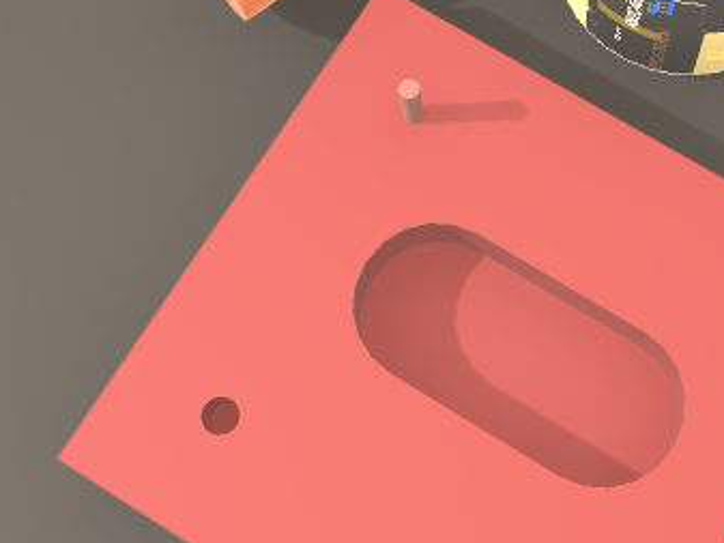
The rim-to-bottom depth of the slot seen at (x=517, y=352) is 1.7 centimetres.
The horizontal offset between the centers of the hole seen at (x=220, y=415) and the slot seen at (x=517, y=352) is 6.9 centimetres.
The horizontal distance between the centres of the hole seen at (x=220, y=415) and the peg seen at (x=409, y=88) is 8.4 centimetres.
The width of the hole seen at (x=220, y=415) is 0.9 centimetres.
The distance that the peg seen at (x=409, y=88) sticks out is 1.8 centimetres.
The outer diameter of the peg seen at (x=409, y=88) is 0.5 centimetres.
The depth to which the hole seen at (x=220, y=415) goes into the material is 1.0 centimetres.
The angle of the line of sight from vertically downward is 15 degrees.
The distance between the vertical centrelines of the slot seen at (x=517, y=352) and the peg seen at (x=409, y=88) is 6.2 centimetres.
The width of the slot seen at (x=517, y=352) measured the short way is 3.8 centimetres.
